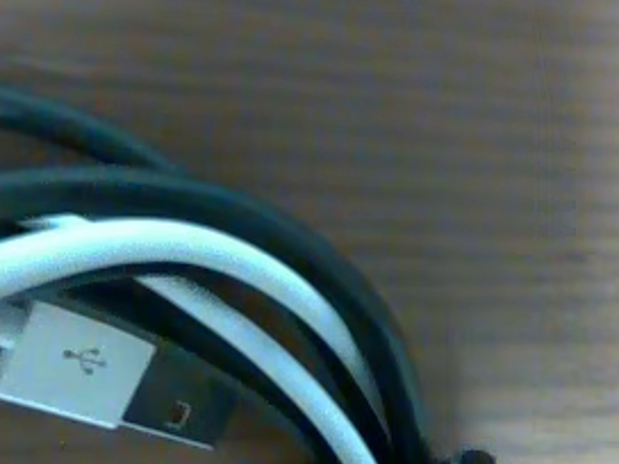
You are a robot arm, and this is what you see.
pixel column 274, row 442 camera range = 95 mm.
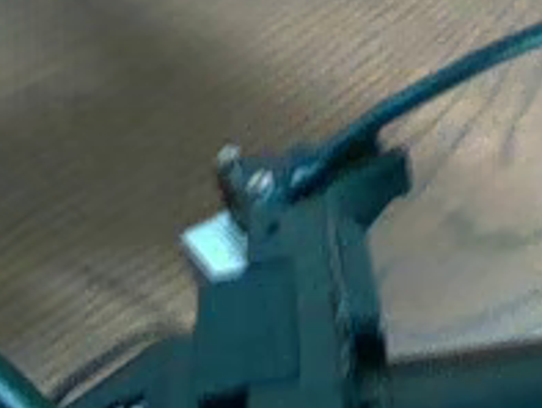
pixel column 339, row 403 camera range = 128 mm.
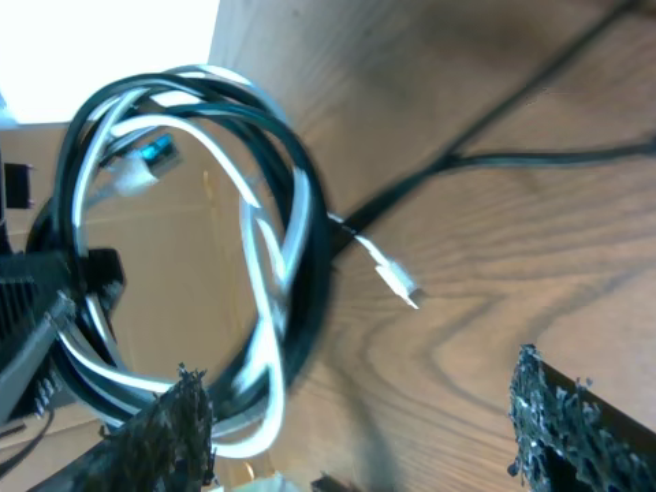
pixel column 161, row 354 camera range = 919 mm.
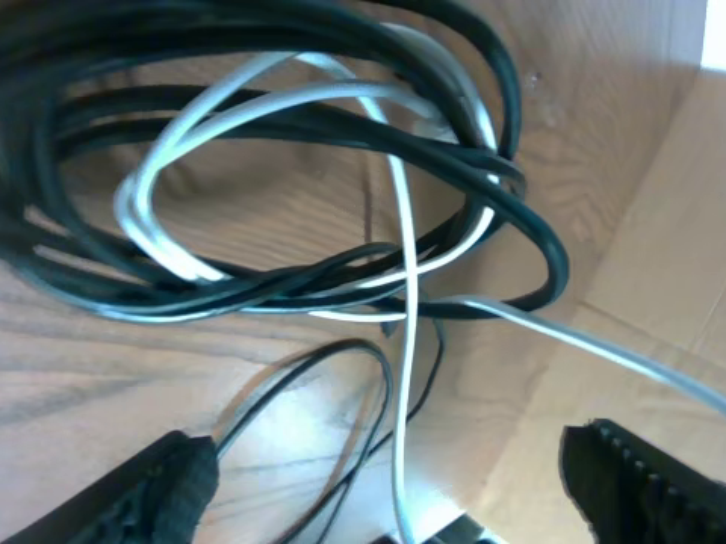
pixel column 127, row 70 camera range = 142 mm.
